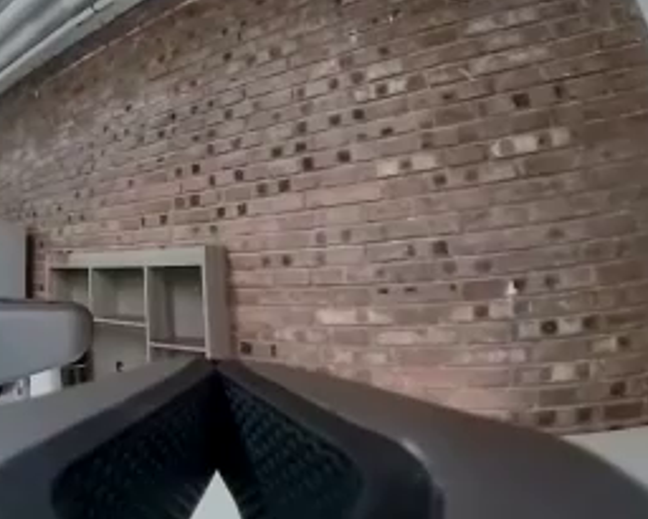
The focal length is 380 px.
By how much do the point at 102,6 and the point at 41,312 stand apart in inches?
73.37

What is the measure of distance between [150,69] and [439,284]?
137.4cm

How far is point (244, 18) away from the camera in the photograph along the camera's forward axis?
1.21 m

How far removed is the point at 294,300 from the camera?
1.20 meters

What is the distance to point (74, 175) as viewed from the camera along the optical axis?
1553mm

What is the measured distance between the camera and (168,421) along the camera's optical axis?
3.39 inches

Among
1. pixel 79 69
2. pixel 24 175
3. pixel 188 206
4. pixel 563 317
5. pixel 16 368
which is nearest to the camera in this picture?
pixel 16 368

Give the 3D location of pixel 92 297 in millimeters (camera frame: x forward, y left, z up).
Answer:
(1304, 865, -178)

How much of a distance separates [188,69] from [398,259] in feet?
3.43

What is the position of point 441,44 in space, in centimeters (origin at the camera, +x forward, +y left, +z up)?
(101.5, -36.7, 59.5)

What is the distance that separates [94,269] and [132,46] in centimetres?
103.2

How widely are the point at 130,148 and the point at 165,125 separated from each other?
0.22m

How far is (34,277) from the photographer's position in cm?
168.7

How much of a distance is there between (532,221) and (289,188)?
686mm

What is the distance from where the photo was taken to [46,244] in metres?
1.64

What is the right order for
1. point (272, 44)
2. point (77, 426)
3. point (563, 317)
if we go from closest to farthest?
point (77, 426) < point (563, 317) < point (272, 44)

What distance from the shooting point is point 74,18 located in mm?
1338

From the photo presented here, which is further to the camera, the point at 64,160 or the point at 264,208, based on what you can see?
the point at 64,160

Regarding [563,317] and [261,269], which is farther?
[261,269]

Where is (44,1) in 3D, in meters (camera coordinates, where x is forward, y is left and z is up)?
(1.241, 1.303, 1.228)

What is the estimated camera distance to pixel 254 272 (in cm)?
124.2

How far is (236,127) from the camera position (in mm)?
1241

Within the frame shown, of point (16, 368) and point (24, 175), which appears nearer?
point (16, 368)
